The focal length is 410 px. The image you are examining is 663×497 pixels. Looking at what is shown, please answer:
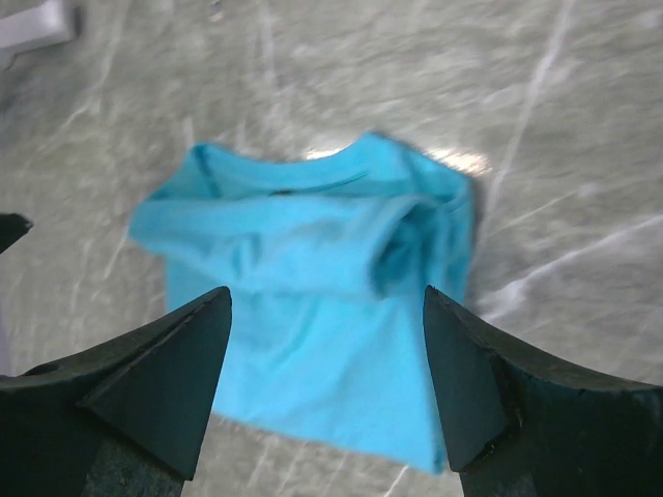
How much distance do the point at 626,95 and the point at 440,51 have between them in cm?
9.7

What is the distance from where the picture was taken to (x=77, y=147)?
17.48 inches

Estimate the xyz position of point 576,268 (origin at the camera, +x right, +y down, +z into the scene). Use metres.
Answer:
(0.125, 0.012, 0.213)

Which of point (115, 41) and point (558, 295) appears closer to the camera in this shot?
point (558, 295)

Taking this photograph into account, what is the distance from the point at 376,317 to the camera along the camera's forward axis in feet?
0.86

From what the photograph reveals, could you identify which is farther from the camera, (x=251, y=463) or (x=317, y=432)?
(x=251, y=463)

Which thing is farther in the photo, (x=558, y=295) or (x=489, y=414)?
(x=558, y=295)

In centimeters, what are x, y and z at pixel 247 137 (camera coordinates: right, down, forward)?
(-7.2, -8.5, 31.6)

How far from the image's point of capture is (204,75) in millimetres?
328

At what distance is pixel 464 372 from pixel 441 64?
192 millimetres

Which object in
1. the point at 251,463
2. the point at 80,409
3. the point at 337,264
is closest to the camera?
the point at 80,409

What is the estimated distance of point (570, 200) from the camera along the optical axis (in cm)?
21.0

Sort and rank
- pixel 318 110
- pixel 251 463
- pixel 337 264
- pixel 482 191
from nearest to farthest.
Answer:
pixel 337 264 → pixel 482 191 → pixel 318 110 → pixel 251 463

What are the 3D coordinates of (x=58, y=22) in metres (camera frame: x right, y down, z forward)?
(-0.270, -0.215, 0.386)

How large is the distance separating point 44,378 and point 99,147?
0.43m

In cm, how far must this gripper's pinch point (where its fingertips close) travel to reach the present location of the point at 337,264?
6.3

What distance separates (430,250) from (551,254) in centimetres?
6.5

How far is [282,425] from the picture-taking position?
308mm

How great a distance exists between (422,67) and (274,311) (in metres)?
0.20

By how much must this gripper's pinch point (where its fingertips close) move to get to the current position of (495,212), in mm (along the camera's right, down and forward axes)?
(93, -38, 81)

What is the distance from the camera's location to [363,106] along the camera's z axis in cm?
26.1

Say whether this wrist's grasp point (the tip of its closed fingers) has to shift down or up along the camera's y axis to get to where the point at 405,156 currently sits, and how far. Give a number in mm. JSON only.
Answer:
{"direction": "up", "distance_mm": 72}

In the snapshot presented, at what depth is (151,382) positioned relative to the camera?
0.288ft

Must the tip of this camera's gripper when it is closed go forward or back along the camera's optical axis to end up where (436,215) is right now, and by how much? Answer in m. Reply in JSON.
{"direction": "forward", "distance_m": 0.070}

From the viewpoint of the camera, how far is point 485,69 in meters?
0.22

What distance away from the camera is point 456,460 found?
0.10 m

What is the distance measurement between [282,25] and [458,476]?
0.29 meters
